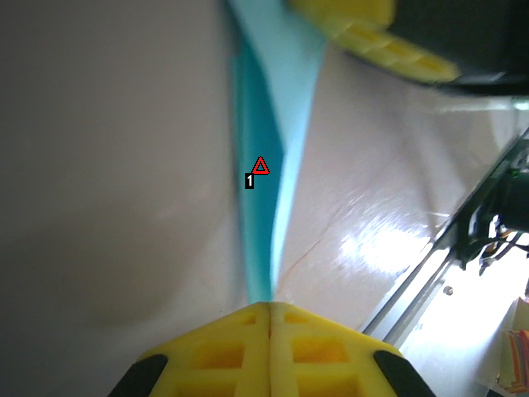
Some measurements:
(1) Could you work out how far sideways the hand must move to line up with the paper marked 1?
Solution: Left by 0.3 cm
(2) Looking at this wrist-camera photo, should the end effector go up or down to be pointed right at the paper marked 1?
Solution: Up
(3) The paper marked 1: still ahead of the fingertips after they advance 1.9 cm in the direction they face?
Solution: Yes
